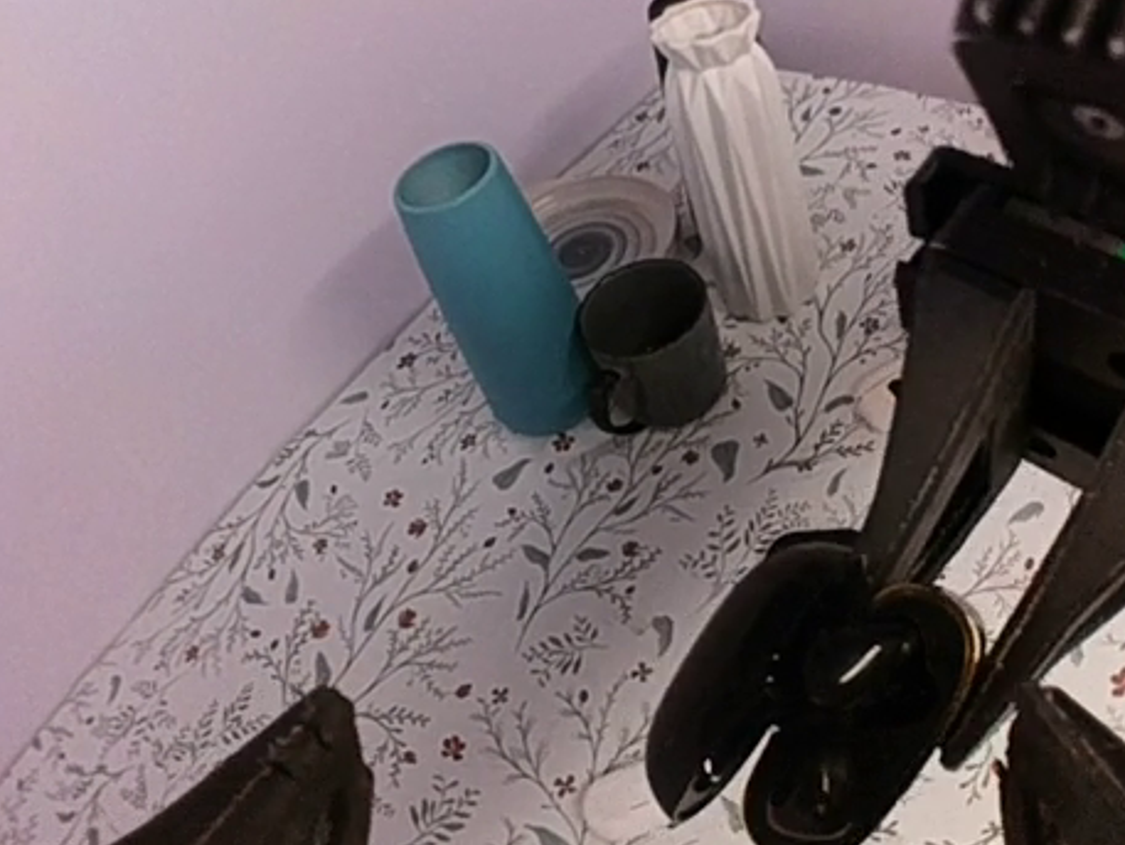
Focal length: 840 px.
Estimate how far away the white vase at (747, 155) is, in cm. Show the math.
Physical size: about 7.6 cm
Opposite edges: (683, 172), (793, 143)
Apparent size = sqrt((793 - 683)^2 + (172 - 143)^2) = 114 px
Distance from the camera = focal length * physical size / apparent size = 840 * 7.6 / 114 = 56.0 cm
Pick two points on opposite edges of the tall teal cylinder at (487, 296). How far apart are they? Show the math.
Physical size: about 8.1 cm
Opposite edges: (446, 318), (555, 261)
Apparent size = sqrt((555 - 446)^2 + (318 - 261)^2) = 123 px
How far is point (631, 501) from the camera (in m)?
0.561
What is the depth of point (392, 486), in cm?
61.9
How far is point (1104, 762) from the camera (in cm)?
7.1
